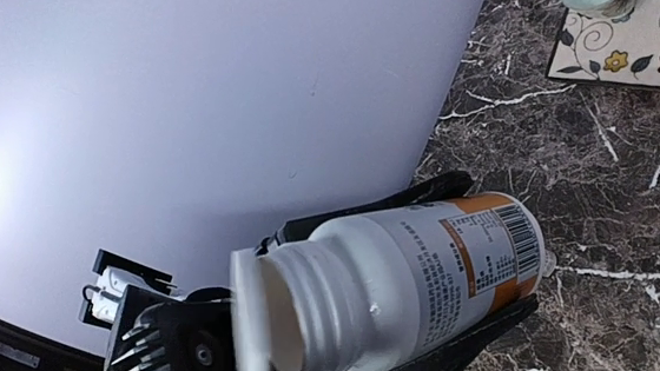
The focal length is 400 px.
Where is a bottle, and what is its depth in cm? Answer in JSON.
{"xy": [382, 286], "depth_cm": 10.3}
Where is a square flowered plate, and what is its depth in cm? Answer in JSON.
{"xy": [644, 48], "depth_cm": 34.2}
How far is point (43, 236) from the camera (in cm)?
54.1
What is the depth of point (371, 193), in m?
0.73
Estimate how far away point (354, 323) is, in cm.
10.0
